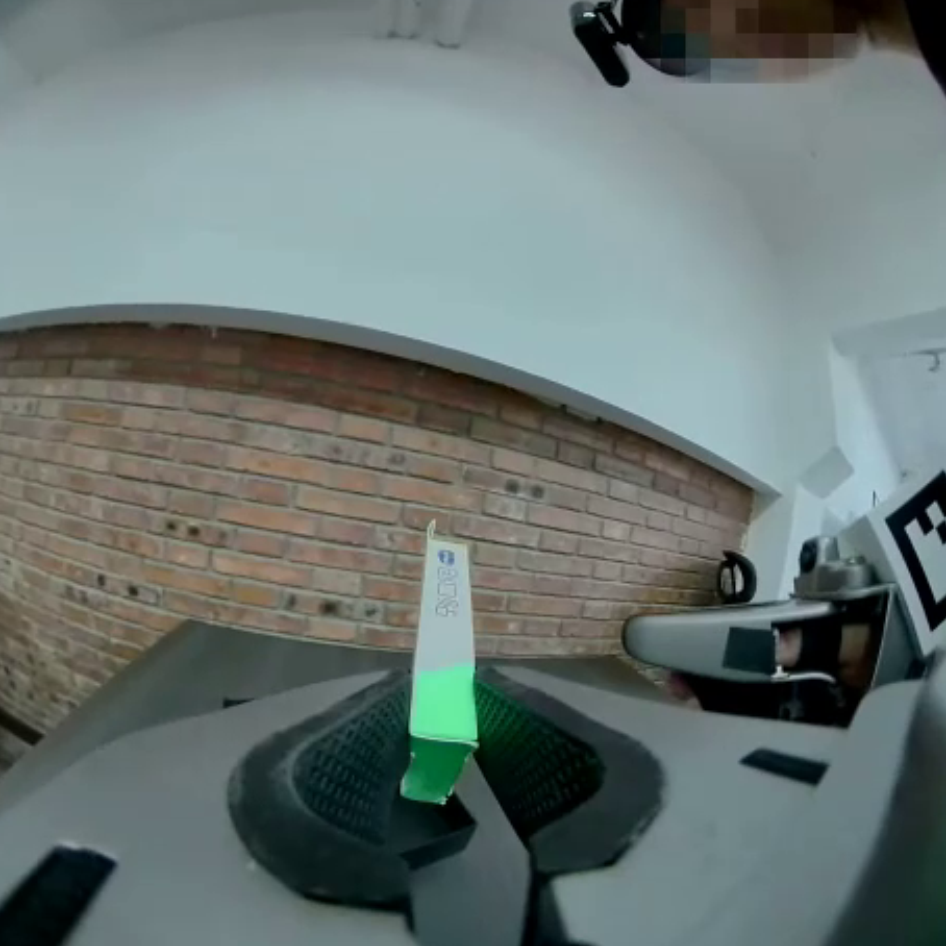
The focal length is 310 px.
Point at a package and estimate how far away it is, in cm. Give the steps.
Pixel: (442, 661)
Edges: (412, 662), (475, 669)
Size in the image = √((475 − 412)² + (669 − 662)²) = 63 px
Actual size ≈ 2.4 cm
Depth = focal length × actual size ÷ size in the image = 310 × 2.4 ÷ 63 = 11.8 cm
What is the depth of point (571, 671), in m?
0.742
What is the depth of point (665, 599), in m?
0.915
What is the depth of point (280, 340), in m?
0.617
